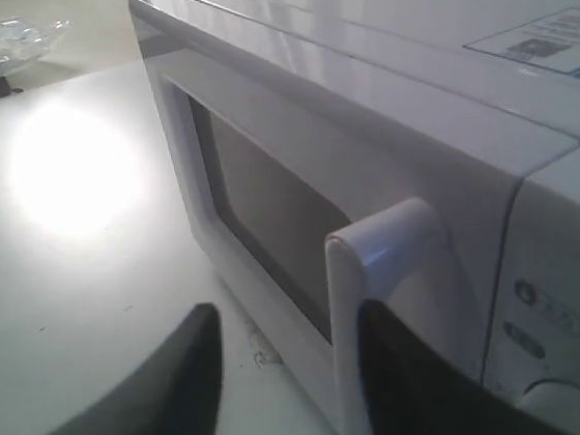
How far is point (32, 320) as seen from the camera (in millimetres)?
486

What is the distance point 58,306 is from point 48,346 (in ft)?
0.17

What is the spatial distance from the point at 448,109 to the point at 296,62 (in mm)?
91

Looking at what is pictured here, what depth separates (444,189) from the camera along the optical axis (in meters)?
0.17

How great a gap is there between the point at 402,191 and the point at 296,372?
25.1cm

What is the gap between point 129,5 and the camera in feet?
1.31

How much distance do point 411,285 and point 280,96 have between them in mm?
114

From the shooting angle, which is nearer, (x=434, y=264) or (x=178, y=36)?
(x=434, y=264)

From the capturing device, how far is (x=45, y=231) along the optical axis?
60.7cm

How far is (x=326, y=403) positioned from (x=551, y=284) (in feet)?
0.83

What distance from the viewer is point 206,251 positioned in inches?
19.96

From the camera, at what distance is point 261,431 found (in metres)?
0.38

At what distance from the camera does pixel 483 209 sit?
15.9 cm

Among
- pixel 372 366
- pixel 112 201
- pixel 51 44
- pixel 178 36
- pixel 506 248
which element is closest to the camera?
pixel 372 366

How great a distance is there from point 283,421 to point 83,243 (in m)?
0.33

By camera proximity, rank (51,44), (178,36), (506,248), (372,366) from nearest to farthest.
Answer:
(372,366), (506,248), (178,36), (51,44)

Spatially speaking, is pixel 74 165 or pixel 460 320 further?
pixel 74 165

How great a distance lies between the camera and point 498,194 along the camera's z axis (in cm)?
15.3

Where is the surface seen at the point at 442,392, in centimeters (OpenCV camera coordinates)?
(2.3, 2.6, 7.8)

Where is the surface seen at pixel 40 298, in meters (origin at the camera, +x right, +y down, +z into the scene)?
(-0.249, 0.081, 0.511)

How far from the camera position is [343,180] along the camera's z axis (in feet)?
0.74

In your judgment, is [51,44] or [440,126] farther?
[51,44]

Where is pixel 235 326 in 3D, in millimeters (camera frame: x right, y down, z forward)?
(-49, 99, 463)
